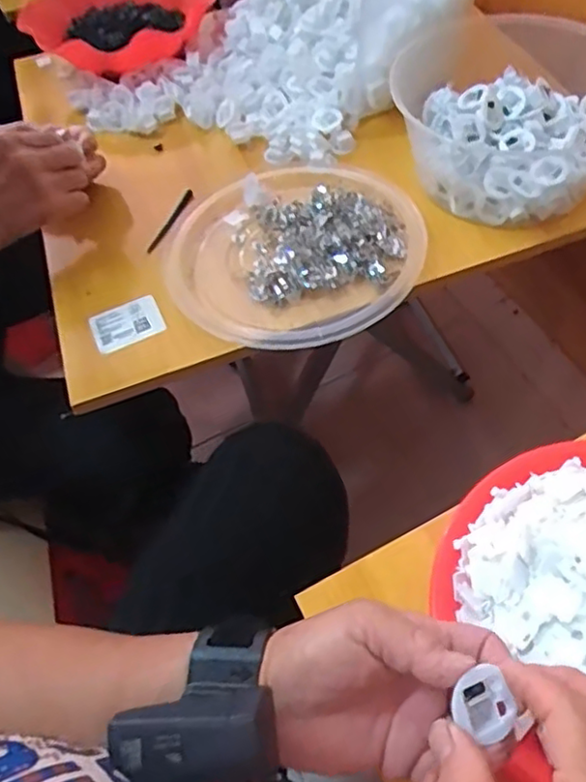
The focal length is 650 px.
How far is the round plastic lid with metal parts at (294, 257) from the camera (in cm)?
60.9
